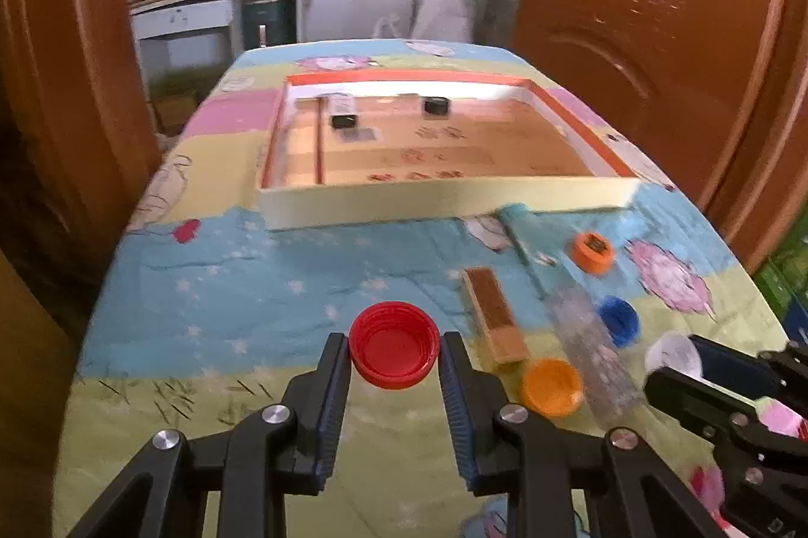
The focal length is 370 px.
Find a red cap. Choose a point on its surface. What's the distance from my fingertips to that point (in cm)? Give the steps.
Where the fingertips would meet: pixel (395, 344), depth ≈ 13.1 cm
Red cap: pixel (394, 341), depth ≈ 12.5 cm
Ahead = object depth - fingertip depth = 12.5 - 13.1 = -0.6 cm
Right of the fingertips ≈ 0.0 cm
Down from the fingertips ≈ -0.2 cm
Straight-line distance = sqrt(ahead^2 + right^2 + down^2) = sqrt((-0.6)^2 + 0.0^2 + (-0.2)^2) = 0.6 cm
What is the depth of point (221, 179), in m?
0.27
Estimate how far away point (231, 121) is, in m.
0.35
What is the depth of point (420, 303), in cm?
20.5
